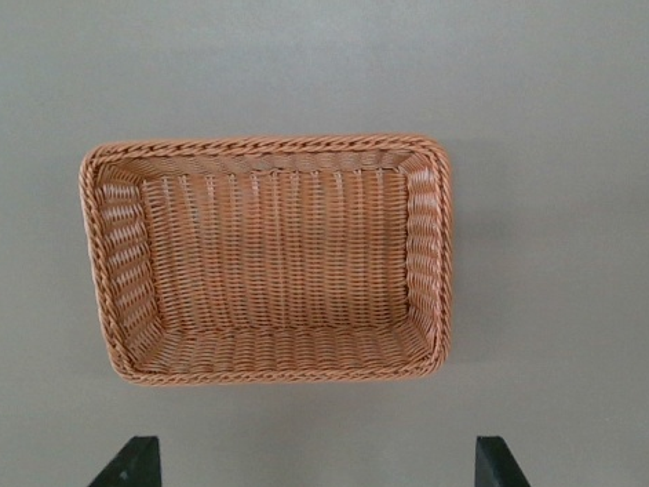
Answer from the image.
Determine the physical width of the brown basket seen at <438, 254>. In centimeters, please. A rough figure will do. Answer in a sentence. To fit around the brown basket seen at <438, 254>, the fingers should spread 24 centimeters.
